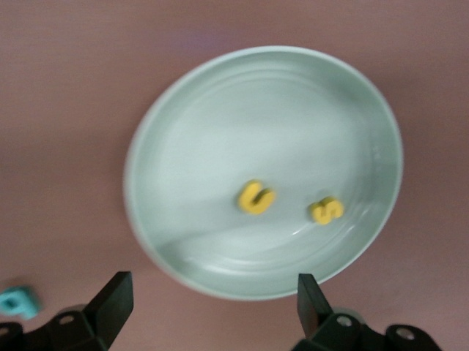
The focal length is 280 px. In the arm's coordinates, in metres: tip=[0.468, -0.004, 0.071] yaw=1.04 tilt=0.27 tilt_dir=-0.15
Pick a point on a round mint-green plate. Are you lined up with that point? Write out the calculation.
Round mint-green plate: at (286, 117)
Where the gripper would land: (212, 218)
Error right in the picture ~ 0.056 m
Error up in the picture ~ 0.080 m
Picture right, in the arm's axes = (cos(yaw), sin(yaw)) = (cos(1.04), sin(1.04)) = (0.506, 0.862)
Picture up, in the arm's axes = (-sin(yaw), cos(yaw)) = (-0.862, 0.506)
Move = error right * picture right + error up * picture up = 0.056 * (0.506, 0.862) + 0.080 * (-0.862, 0.506) = (-0.041, 0.089) m
Target = tip + move = (0.468, -0.004) + (-0.041, 0.089) = (0.427, 0.085) m
Length of the move = sqrt((-0.041)**2 + 0.089**2) = 0.098 m
Lined up (within 0.02 m)? 0.098 >= 0.02, so no
